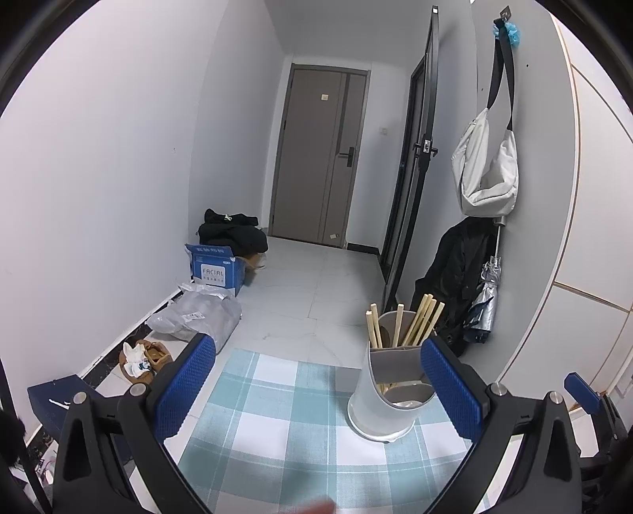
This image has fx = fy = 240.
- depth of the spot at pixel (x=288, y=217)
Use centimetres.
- roughly 264.0 cm
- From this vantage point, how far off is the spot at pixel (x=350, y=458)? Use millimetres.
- roughly 271 mm
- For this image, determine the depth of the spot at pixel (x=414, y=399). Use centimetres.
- roughly 27.9 cm
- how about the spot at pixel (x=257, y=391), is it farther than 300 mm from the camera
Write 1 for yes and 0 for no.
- 1
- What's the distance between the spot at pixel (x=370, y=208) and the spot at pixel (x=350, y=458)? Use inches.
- roughly 95.8 in
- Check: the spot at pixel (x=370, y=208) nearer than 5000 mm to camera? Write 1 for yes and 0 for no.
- 1
